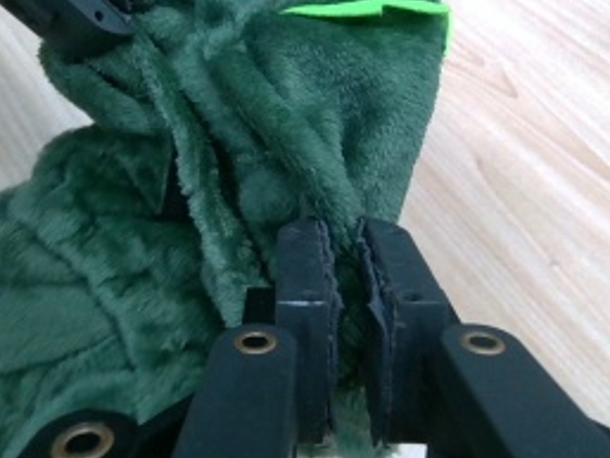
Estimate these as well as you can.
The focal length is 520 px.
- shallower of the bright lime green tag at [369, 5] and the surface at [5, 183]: bright lime green tag at [369, 5]
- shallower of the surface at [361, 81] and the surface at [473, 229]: surface at [361, 81]
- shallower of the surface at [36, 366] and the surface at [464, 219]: surface at [36, 366]
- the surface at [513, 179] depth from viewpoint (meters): 0.241
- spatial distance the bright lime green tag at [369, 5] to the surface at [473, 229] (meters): 0.125
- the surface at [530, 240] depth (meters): 0.226
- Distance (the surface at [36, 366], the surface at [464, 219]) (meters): 0.174
